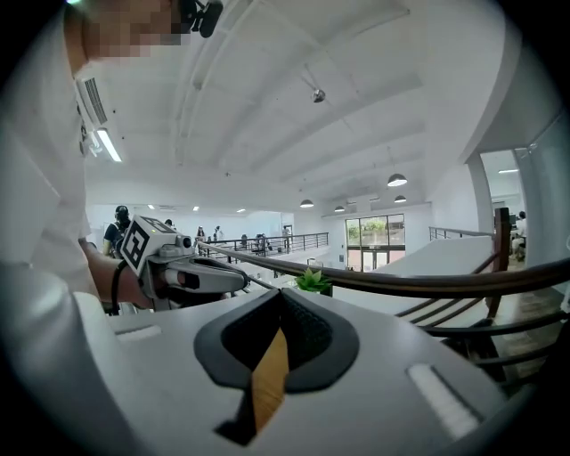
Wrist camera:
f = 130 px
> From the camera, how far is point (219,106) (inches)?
Its depth is about 85.0 inches.
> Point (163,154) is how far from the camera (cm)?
Around 302.0 centimetres.
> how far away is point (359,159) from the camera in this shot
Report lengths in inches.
It's about 168.4 inches away.
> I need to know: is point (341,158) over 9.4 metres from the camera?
No.
